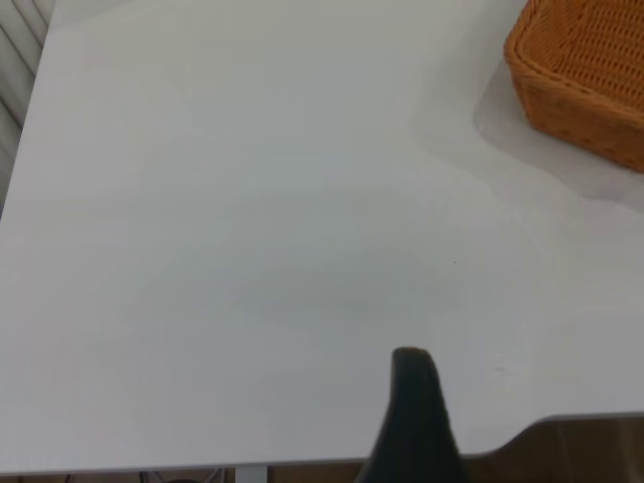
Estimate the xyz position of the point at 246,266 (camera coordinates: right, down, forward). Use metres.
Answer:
(-0.070, 0.015, 0.519)

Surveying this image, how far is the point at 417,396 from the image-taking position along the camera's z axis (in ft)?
0.339

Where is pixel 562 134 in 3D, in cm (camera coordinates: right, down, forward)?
(20.5, -10.0, 54.4)

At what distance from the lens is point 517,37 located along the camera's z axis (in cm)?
49.9

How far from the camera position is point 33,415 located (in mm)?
468

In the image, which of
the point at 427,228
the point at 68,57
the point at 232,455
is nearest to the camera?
the point at 232,455

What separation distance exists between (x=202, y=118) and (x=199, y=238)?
5.15 inches

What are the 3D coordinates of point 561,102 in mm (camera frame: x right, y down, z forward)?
(185, -117, 493)

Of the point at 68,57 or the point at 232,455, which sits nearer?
the point at 232,455

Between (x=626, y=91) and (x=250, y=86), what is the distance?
350 mm

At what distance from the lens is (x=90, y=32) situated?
0.644 m

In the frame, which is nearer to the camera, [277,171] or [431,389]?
[431,389]

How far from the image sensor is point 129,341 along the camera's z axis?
49.2 centimetres

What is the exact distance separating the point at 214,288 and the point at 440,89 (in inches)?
11.40

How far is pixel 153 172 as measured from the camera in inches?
22.21

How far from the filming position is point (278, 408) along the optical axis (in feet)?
1.527

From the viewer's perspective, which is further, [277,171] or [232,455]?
[277,171]

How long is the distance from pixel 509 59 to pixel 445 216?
13.7 cm

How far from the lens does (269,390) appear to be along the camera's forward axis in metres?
0.472

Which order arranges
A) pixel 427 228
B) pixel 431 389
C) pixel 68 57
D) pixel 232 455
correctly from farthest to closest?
pixel 68 57, pixel 427 228, pixel 232 455, pixel 431 389

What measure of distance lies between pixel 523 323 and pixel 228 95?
346 millimetres

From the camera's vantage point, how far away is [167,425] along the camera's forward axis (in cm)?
46.2

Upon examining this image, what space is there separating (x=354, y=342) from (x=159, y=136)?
0.272 metres
